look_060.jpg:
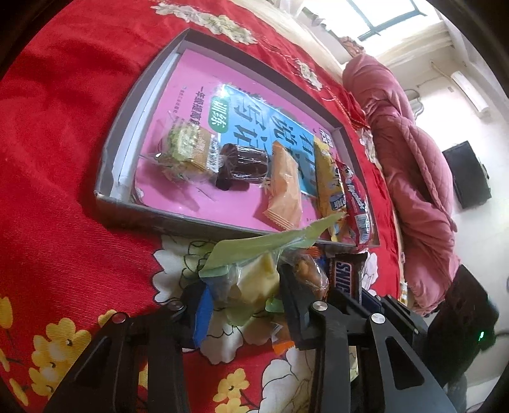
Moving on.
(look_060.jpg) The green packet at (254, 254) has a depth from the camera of 10 cm.
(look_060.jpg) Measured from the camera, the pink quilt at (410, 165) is 54 cm away.
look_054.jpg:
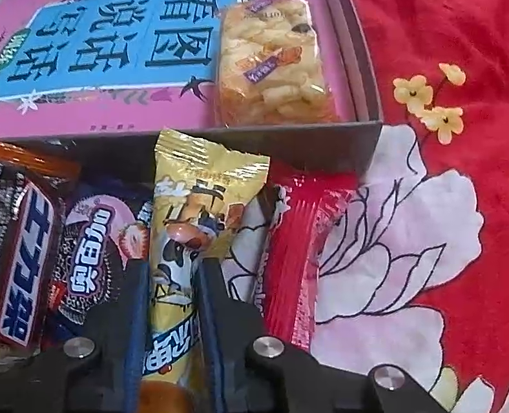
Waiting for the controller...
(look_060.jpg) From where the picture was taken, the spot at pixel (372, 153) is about 50 cm away.
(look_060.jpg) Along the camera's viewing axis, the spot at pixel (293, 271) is 11 cm out.
